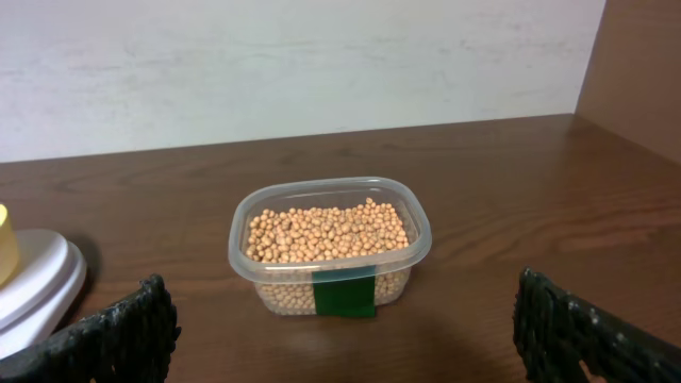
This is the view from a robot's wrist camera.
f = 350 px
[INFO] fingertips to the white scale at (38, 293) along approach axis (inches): 5.8
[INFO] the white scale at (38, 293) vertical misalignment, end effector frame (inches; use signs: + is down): 4.9
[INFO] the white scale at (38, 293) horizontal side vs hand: left
